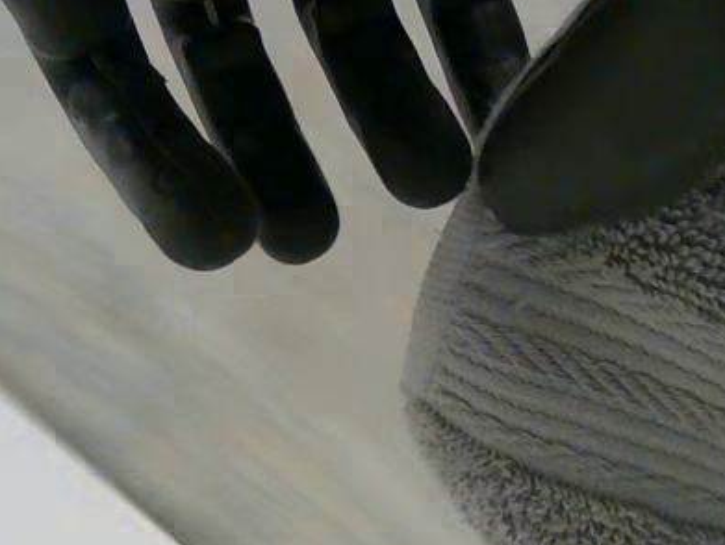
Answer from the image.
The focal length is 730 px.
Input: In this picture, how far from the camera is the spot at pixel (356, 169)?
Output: 21.4 inches
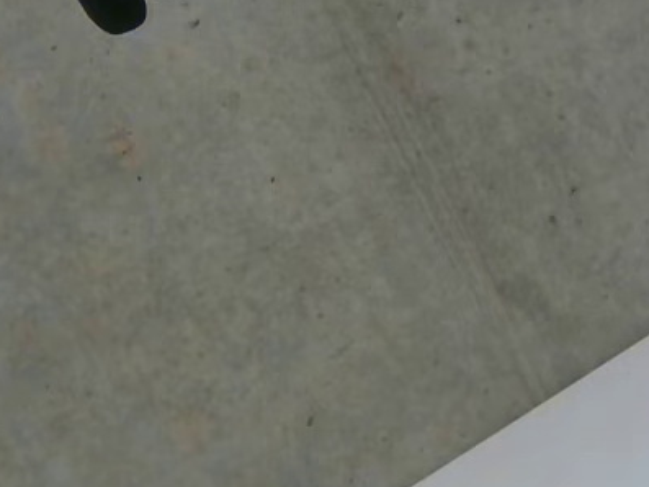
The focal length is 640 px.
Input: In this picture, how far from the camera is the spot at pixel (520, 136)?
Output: 25.3 inches
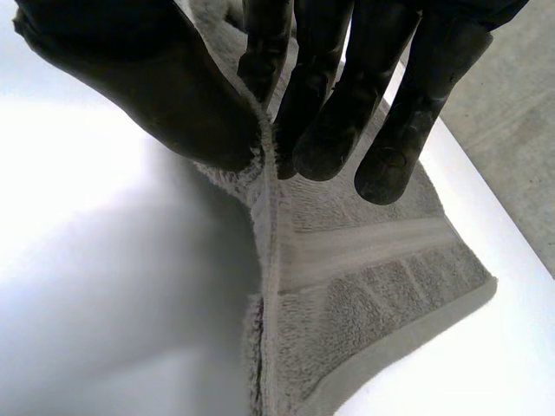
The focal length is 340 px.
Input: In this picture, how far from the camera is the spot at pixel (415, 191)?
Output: 15.2 inches
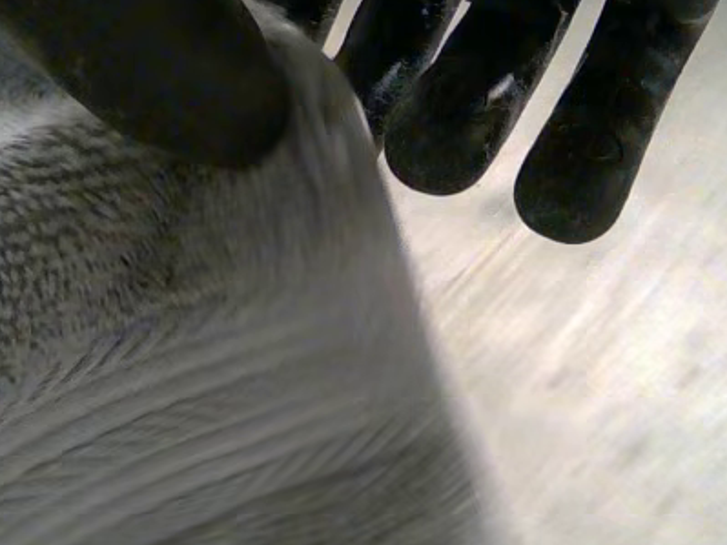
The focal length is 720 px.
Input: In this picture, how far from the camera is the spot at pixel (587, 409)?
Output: 23.2 inches
